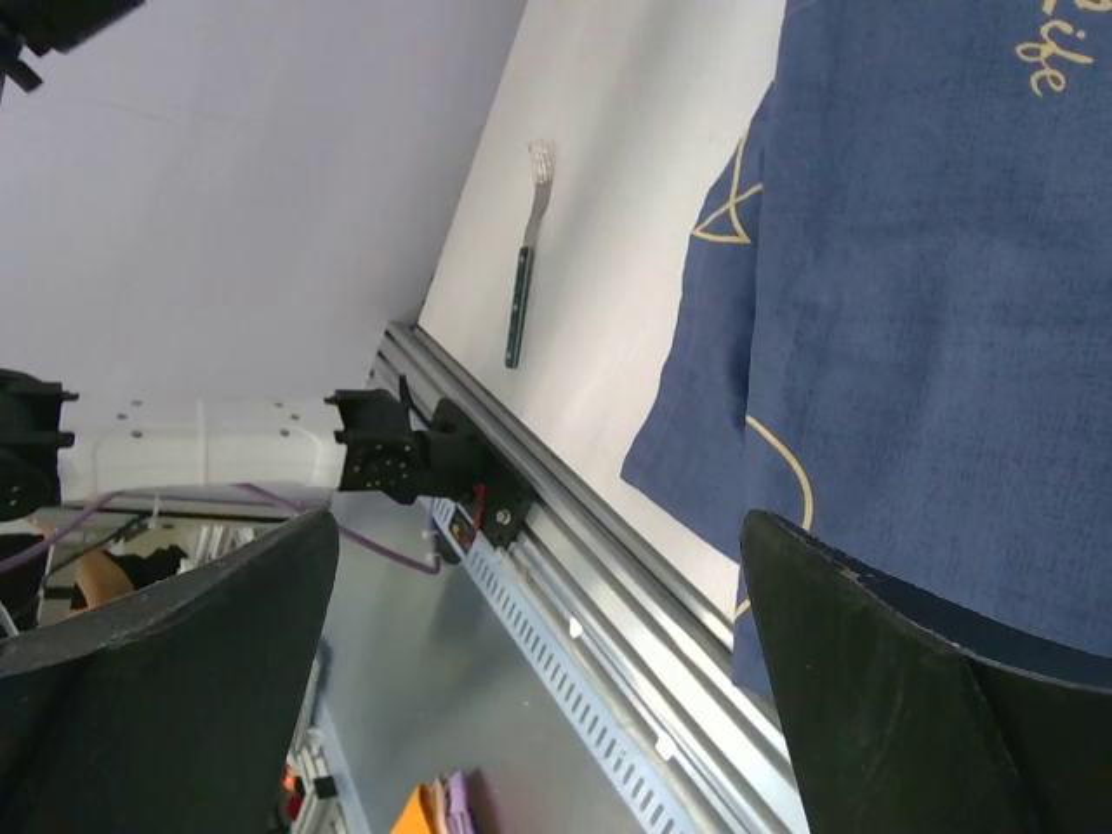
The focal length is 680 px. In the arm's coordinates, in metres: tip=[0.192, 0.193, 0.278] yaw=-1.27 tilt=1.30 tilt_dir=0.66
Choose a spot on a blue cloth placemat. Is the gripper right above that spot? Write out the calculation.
Blue cloth placemat: pixel (886, 377)
Where the gripper would land: (987, 558)
Error right in the image ≈ -0.033 m
Error up in the image ≈ 0.094 m
Image right, in the arm's axes = (cos(yaw), sin(yaw)) = (cos(-1.27), sin(-1.27)) = (0.296, -0.955)
Image up, in the arm's axes = (-sin(yaw), cos(yaw)) = (0.955, 0.296)
Move = error right * image right + error up * image up = -0.033 * (0.296, -0.955) + 0.094 * (0.955, 0.296) = (0.080, 0.059) m
Target = tip + move = (0.192, 0.193) + (0.080, 0.059) = (0.272, 0.252) m
Length of the move = sqrt(0.080^2 + 0.059^2) = 0.099 m
Lined up (within 0.02 m)? 0.099 >= 0.02, so no
